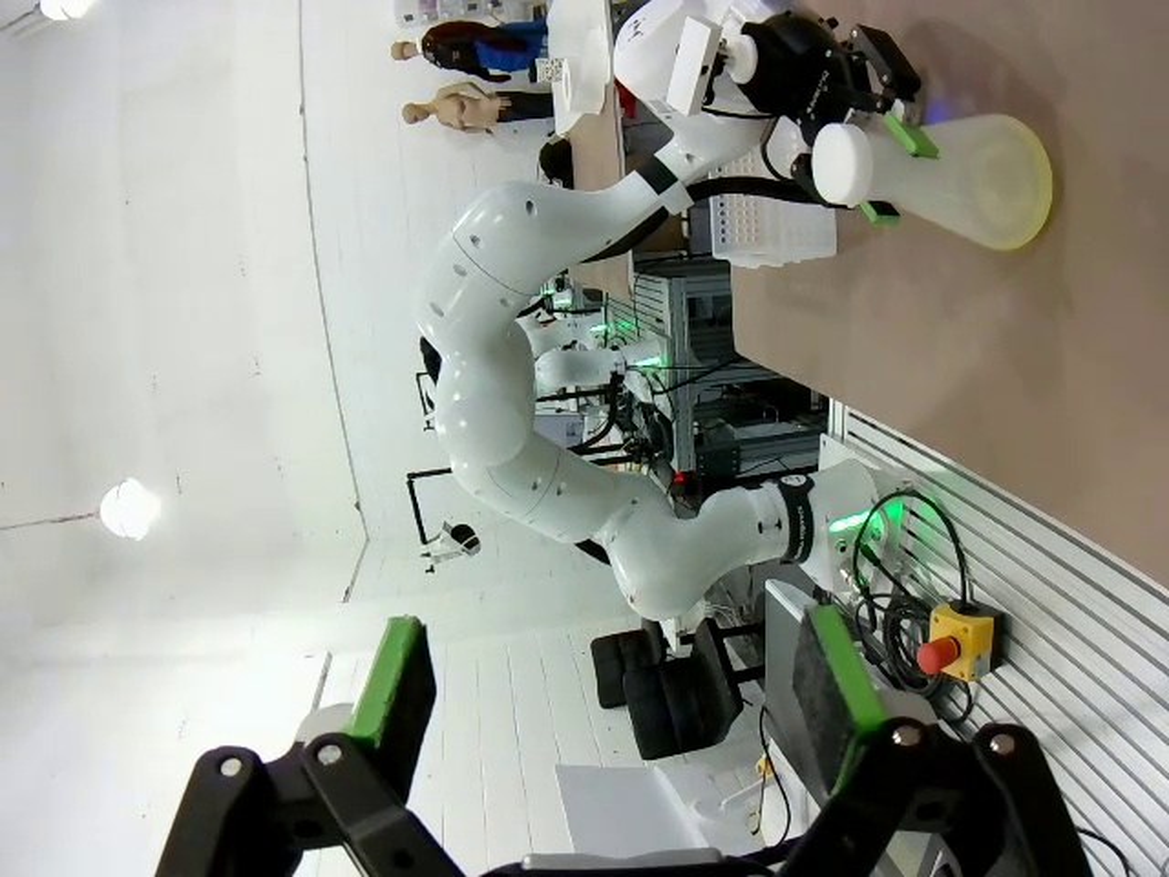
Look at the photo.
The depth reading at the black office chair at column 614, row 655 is 297 centimetres.
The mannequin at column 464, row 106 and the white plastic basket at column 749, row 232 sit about 324 centimetres from each other.
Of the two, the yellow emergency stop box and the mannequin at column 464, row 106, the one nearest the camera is the yellow emergency stop box.
